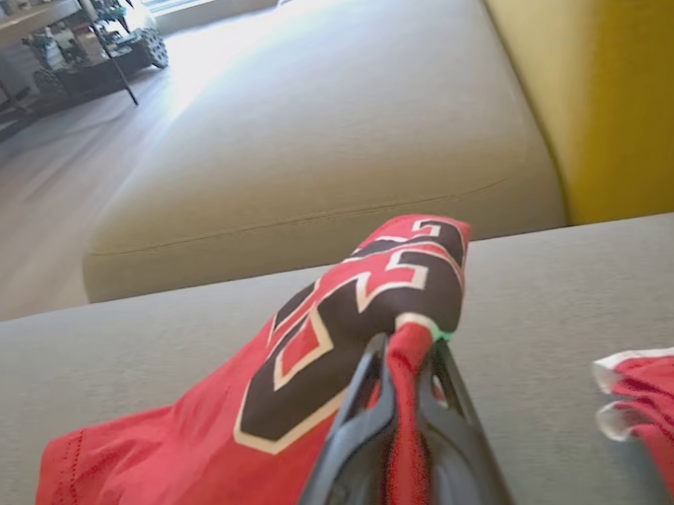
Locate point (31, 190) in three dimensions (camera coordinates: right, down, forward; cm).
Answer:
(-110.6, -22.6, 191.2)

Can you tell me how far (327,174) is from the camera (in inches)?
21.05

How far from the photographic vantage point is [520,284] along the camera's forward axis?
29.2 cm

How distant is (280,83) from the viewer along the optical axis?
0.80 m

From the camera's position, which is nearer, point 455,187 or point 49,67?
point 455,187

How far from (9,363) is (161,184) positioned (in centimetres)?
29.3

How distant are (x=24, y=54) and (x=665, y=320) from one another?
3.37 meters

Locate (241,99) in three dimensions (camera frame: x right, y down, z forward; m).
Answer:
(-0.145, -0.238, 0.790)

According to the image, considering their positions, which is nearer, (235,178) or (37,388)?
(37,388)

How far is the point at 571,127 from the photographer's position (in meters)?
0.44

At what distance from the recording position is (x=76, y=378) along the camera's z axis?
35.5 centimetres

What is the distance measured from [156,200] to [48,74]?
103.54 inches

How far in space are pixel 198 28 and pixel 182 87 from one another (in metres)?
1.21

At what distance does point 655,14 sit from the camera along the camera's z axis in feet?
1.05

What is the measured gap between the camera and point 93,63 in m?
2.66

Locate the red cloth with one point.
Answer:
(180, 502)

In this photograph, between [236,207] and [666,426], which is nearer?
[666,426]

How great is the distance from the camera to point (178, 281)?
1.854ft
